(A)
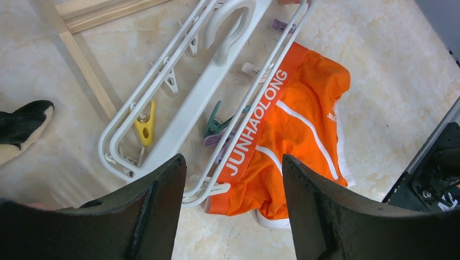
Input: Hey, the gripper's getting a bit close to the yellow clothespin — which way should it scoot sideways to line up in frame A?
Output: left
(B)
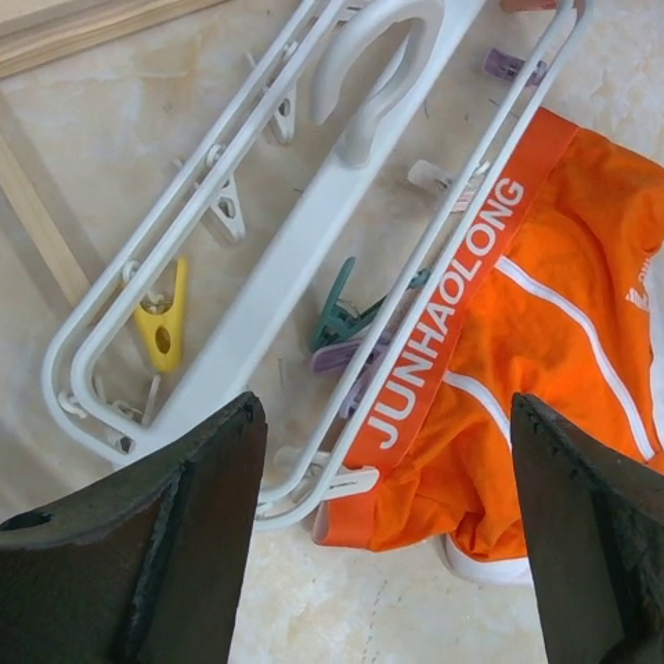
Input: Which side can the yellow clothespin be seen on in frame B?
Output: left
